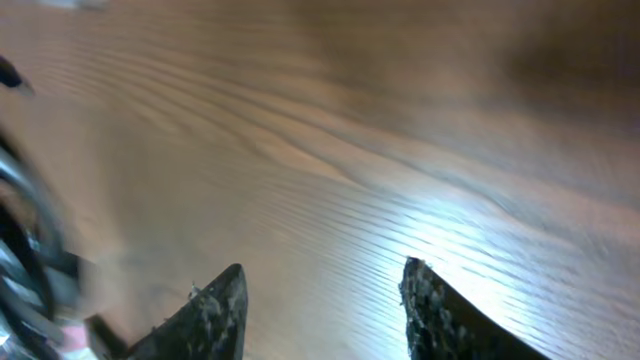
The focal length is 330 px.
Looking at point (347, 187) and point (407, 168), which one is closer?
point (407, 168)

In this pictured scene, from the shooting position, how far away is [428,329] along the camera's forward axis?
8.1cm

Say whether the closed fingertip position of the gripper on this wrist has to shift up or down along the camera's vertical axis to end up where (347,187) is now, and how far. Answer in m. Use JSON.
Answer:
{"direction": "up", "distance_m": 0.030}

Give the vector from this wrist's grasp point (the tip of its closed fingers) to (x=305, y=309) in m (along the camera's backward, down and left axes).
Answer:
(-0.140, 0.060, 0.008)

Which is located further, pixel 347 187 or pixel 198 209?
pixel 198 209

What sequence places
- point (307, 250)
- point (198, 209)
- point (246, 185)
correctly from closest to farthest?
1. point (307, 250)
2. point (246, 185)
3. point (198, 209)

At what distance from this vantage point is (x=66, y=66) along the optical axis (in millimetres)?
439

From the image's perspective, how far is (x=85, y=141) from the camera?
45.1 cm

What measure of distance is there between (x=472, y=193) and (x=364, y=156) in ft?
0.19

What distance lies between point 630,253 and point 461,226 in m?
0.06

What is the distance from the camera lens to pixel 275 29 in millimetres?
201

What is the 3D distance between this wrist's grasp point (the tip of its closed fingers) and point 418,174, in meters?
0.09

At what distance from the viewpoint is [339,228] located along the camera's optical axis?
201mm

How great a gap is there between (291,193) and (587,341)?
0.17 m

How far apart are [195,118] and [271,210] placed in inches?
4.23

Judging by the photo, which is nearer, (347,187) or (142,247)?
(347,187)

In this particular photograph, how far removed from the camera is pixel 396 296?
0.608 ft

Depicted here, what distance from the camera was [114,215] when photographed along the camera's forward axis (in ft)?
1.43

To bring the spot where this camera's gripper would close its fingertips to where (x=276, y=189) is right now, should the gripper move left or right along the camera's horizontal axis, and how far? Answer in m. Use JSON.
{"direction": "left", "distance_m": 0.028}

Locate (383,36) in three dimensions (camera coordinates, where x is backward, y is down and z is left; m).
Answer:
(-0.160, -0.070, -0.033)

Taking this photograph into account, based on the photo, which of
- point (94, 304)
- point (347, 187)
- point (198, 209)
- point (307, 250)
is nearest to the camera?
point (347, 187)

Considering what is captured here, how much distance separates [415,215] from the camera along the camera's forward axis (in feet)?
0.55

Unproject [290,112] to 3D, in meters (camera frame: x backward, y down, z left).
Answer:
(-0.207, -0.042, 0.017)

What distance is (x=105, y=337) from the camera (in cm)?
54.3

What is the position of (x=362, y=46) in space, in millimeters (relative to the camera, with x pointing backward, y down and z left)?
(-168, -68, -24)

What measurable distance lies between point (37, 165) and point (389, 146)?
0.78 metres

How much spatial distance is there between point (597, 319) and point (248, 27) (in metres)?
0.24
